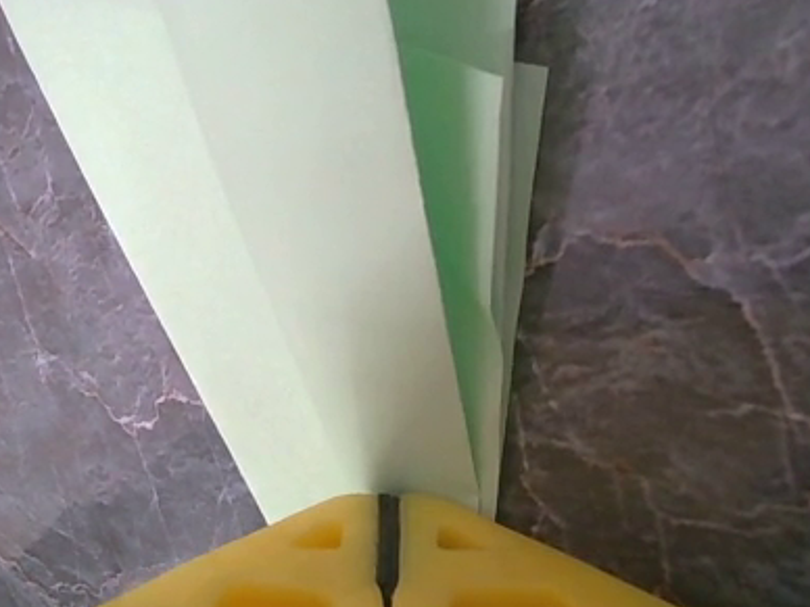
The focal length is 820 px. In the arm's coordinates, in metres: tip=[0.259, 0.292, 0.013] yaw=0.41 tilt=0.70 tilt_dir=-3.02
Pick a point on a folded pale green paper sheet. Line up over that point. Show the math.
Folded pale green paper sheet: pixel (266, 51)
Where the gripper would land: (409, 532)
Gap right in the image ~ -0.017 m
Gap up in the image ~ 0.054 m
Image right, in the arm's axes = (cos(yaw), sin(yaw)) = (cos(0.41), sin(0.41)) = (0.917, 0.399)
Image up, in the arm's axes = (-sin(yaw), cos(yaw)) = (-0.399, 0.917)
Move = gap right * image right + gap up * image up = -0.017 * (0.917, 0.399) + 0.054 * (-0.399, 0.917) = (-0.037, 0.043) m
New position = tip + move = (0.259, 0.292) + (-0.037, 0.043) = (0.222, 0.335) m
Distance to move = sqrt((-0.037)**2 + 0.043**2) = 0.057 m
Lined up before moving (within 0.02 m)? 0.057 >= 0.02, so no
